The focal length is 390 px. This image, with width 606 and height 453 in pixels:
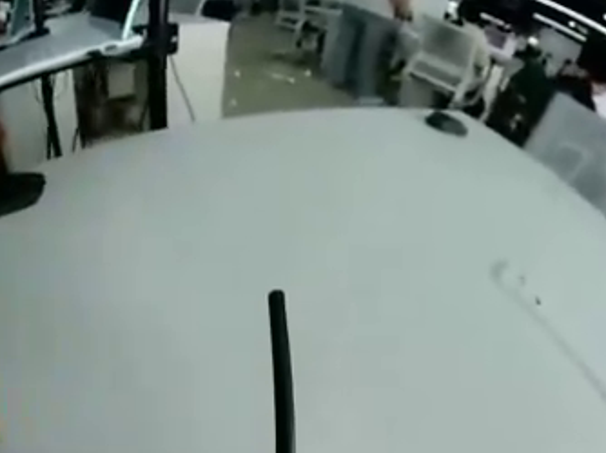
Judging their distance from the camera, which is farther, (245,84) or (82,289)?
(245,84)

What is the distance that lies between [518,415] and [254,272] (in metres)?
0.264

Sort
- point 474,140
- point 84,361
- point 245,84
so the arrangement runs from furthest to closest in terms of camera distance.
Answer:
1. point 245,84
2. point 474,140
3. point 84,361

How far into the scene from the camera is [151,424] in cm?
20.5

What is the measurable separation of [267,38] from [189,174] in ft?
15.930

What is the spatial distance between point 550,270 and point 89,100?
8.229 feet

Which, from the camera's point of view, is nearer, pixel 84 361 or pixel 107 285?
pixel 84 361

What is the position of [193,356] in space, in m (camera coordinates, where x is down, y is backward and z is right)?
(0.091, -0.254, -0.078)

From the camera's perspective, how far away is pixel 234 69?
11.630 ft

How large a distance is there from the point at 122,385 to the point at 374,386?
18.2 centimetres

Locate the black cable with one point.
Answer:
(282, 392)

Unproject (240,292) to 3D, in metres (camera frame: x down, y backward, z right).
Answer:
(0.055, -0.313, -0.052)

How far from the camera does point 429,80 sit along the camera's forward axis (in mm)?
2662

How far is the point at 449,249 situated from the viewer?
1.404 ft

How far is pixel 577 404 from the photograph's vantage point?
278mm

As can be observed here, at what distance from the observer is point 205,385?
0.237 metres

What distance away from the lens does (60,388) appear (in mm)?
208

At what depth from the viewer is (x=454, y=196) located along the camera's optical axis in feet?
1.790
